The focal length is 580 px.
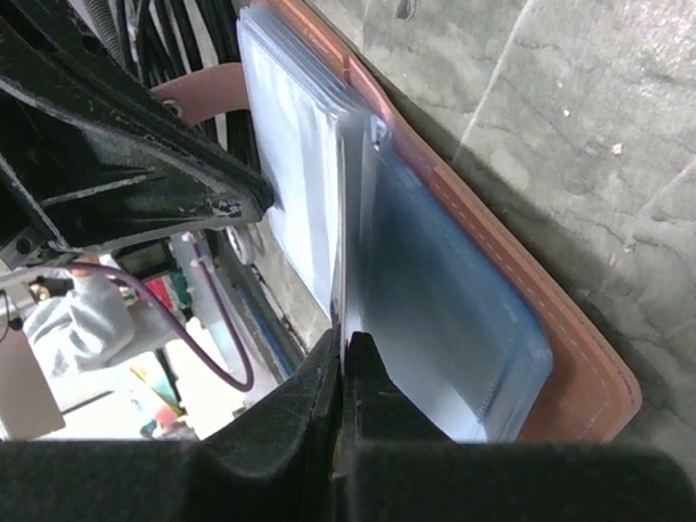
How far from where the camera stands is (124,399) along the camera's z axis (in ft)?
11.677

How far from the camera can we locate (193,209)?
21.4 centimetres

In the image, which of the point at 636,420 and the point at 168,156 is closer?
the point at 636,420

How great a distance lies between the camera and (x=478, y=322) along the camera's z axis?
117 mm

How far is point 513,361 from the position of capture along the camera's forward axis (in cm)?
10.8

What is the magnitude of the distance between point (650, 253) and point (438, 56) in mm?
55

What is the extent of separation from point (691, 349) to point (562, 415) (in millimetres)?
30

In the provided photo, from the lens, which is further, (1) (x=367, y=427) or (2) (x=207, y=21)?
(2) (x=207, y=21)

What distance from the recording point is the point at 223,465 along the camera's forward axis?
40 millimetres

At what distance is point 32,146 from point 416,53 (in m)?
0.154

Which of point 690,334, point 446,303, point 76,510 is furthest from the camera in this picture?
point 446,303

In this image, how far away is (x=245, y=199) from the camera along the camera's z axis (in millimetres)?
204

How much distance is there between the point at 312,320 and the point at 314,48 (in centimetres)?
16.3

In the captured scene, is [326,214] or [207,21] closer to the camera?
[326,214]

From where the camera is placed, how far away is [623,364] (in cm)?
9.1

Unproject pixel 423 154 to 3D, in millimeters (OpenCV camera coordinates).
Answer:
(16, -23, 124)

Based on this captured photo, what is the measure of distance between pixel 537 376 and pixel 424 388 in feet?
0.180

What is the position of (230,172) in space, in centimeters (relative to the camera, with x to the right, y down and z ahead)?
(-4.1, -3.1, 20.2)

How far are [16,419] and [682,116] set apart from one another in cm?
111.7

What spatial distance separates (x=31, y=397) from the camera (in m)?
1.033

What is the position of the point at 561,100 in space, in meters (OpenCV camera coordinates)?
(0.033, -0.025, 0.088)

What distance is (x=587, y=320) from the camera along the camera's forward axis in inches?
3.77

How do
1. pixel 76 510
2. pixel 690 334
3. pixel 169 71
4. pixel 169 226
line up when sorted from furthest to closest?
pixel 169 71 → pixel 169 226 → pixel 690 334 → pixel 76 510
